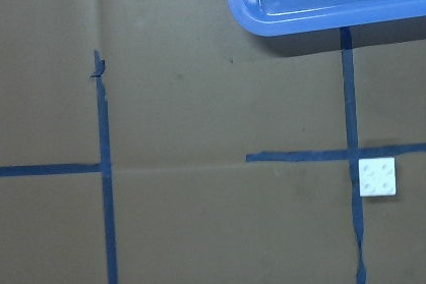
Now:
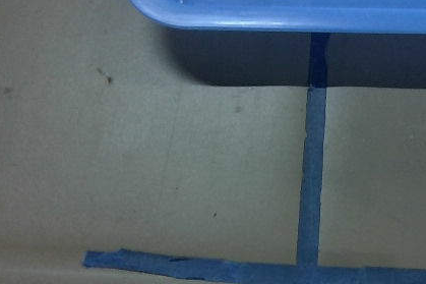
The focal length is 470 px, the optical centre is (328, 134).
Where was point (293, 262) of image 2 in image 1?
[346, 147]
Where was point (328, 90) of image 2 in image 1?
[353, 50]
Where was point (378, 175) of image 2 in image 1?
[385, 97]
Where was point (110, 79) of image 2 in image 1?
[232, 61]
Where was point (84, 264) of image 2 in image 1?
[246, 160]
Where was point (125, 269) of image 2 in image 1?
[266, 160]
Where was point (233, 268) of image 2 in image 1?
[317, 153]
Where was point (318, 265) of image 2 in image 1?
[358, 147]
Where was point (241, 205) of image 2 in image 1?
[315, 122]
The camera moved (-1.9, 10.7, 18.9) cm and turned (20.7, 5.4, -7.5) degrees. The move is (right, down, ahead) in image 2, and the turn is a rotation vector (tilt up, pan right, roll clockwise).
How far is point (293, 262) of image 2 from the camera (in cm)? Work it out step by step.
In image 1: (346, 147)
Lens distortion: small
Without the rotation = (346, 147) rotated by (-20.7, -5.4, 7.5) degrees = (287, 326)
Shift in y = 326 - 262 = 64 px
Pixels from centre = 326 - 134 = 192 px
Depth = (focal length * move down - pixels from centre * move ahead) / shift = (470 * 10.7 - 192 * 18.9) / 64 = (5029 - 3628.8) / 64 = 1400.2 / 64 = 21.9 cm
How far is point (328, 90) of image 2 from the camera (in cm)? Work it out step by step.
In image 1: (353, 50)
Lens distortion: small
Without the rotation = (353, 50) rotated by (-20.7, -5.4, 7.5) degrees = (308, 222)
Shift in y = 222 - 90 = 132 px
Pixels from centre = 222 - 134 = 88 px
Depth = (focal length * move down - pixels from centre * move ahead) / shift = (470 * 10.7 - 88 * 18.9) / 132 = (5029 - 1663.2) / 132 = 3365.8 / 132 = 25.5 cm
